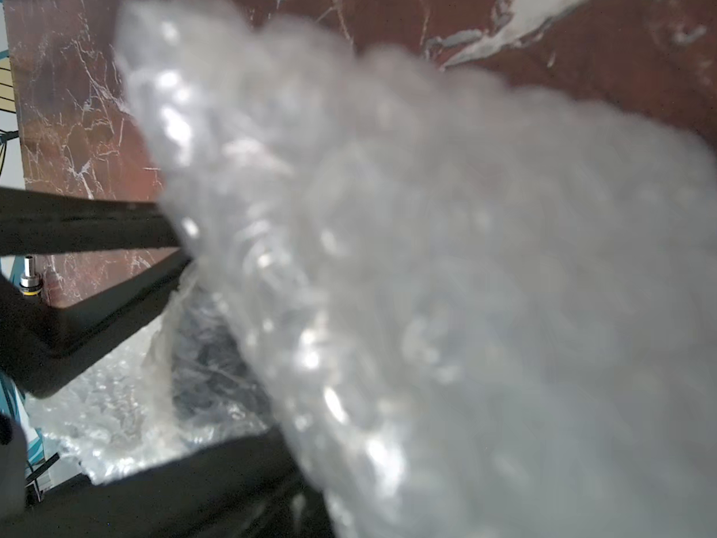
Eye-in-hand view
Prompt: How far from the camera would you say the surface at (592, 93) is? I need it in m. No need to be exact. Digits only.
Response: 0.11

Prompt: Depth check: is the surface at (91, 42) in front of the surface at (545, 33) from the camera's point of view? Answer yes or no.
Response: No

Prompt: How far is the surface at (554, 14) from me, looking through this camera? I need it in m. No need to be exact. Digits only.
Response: 0.11

